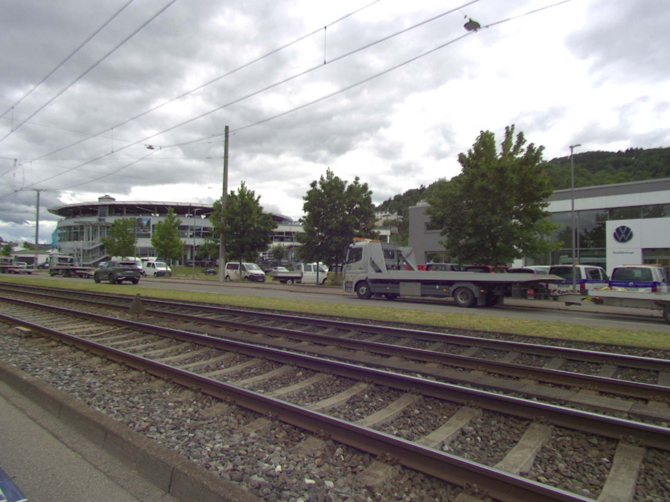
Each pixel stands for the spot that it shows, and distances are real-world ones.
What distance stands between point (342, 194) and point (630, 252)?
18.7 meters

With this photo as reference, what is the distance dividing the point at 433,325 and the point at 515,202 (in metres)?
13.1

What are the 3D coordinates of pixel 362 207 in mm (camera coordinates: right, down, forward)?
(1786, -2751, 28219)

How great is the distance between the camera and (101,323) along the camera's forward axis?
10.3 m

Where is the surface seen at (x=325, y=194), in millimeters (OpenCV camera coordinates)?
(-596, -3564, 27629)

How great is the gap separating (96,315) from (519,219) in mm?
19397

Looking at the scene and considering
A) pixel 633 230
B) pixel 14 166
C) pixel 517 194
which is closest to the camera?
pixel 517 194

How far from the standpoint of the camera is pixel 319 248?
2870 centimetres

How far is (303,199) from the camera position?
93.9 feet

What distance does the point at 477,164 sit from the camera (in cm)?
1988

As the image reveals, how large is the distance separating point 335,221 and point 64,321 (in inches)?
813

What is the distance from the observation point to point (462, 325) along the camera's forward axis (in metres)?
9.37

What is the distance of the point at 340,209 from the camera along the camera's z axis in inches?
1149

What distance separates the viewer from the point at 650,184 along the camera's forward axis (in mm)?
27552

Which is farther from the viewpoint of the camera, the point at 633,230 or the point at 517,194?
the point at 633,230

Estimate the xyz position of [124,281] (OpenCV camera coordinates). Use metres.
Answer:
(-14.09, 1.96, 28.55)

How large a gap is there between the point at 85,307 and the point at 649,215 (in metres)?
35.9

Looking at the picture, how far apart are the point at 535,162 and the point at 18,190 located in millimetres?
28404

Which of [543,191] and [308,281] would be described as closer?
[543,191]

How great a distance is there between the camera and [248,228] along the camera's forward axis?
3502 centimetres

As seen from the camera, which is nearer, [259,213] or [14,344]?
[14,344]

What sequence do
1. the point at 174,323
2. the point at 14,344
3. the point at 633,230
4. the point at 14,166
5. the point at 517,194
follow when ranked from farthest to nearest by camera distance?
the point at 633,230
the point at 14,166
the point at 517,194
the point at 174,323
the point at 14,344

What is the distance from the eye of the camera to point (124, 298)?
17958mm
